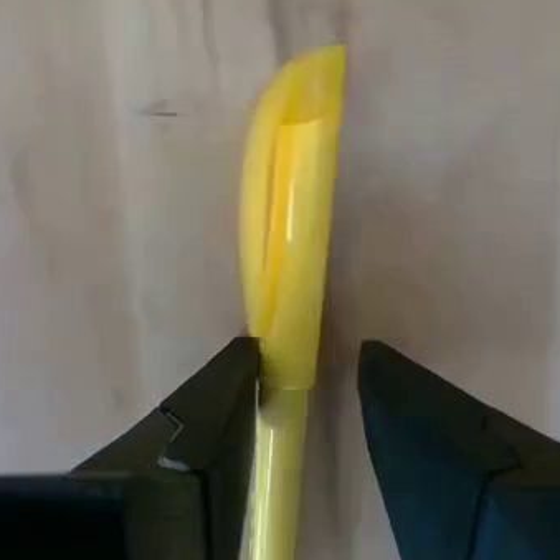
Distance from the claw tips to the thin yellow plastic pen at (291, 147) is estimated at 1.8 inches.
